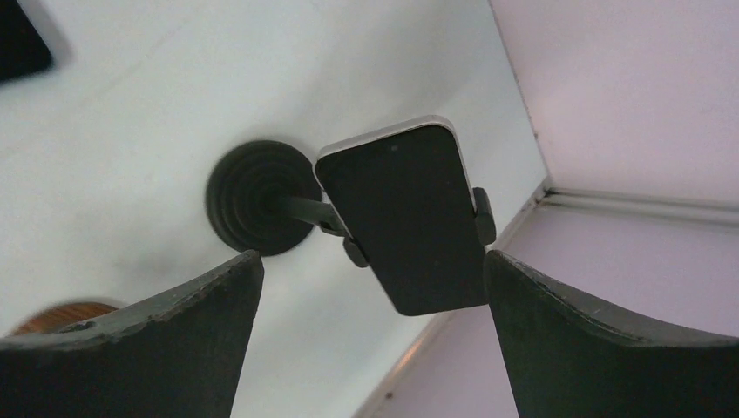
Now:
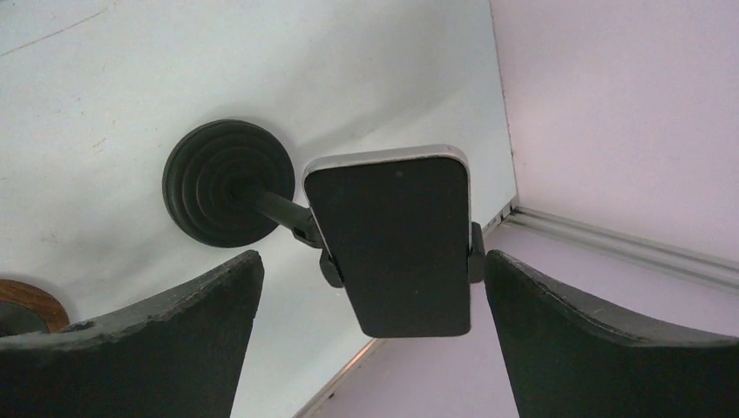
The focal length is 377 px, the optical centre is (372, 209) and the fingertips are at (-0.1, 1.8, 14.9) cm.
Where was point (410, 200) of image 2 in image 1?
[409, 171]
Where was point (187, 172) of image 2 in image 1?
[224, 191]
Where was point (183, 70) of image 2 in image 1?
[211, 102]
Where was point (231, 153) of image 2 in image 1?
[261, 169]
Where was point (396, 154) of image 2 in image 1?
[389, 130]
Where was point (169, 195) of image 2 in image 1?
[212, 214]
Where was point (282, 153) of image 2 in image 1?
[306, 163]
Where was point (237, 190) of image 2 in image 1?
[270, 201]
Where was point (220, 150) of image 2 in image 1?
[251, 167]
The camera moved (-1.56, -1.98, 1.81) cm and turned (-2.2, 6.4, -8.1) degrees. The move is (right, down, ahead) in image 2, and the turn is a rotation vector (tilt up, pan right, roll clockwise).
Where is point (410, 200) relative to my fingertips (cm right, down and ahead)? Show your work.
Same point in image 1: (409, 171)
Lens distortion: small
With the camera's turn undone = (409, 171) rotated by (2.2, -6.4, 8.1) degrees = (373, 159)
Disparity in y = 159 - 200 = -41 px
Pixels from centre = 159 - 209 = -50 px
Depth = (focal length * move down - pixels from centre * move ahead) / disparity = (377 * (-1.98) - (-50) * 1.81) / (-41) = (-746.46 - (-90.5)) / (-41) = -655.96 / (-41) = 16.0 cm
Right of the camera = (x - centre x) * depth / focal length = (410 - 372) * 16.0 / 377 = 1.6 cm
Down from the camera = (y - centre y) * depth / focal length = (200 - 209) * 16.0 / 377 = -0.4 cm
Offset = (right, down, depth) - fingertips = (1.6, -0.4, 16.0) - (-0.1, 1.8, 14.9) = (1.7, -2.2, 1.1) cm
Between the fingers? no
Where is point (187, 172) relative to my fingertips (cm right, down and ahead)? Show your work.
Same point in image 1: (224, 191)
Lens distortion: small
With the camera's turn undone = (224, 191) rotated by (2.2, -6.4, 8.1) degrees = (178, 150)
Disparity in y = 150 - 172 = -22 px
Pixels from centre = 150 - 209 = -59 px
Depth = (focal length * move down - pixels from centre * move ahead) / disparity = (377 * (-1.98) - (-59) * 1.81) / (-22) = (-746.46 - (-106.79)) / (-22) = -639.67 / (-22) = 29.1 cm
Right of the camera ≈ -14.4 cm
Down from the camera ≈ -2.9 cm
Offset = (right, down, depth) - fingertips = (-14.4, -2.9, 29.1) - (-0.1, 1.8, 14.9) = (-14.3, -4.7, 14.2) cm
Between the fingers? no
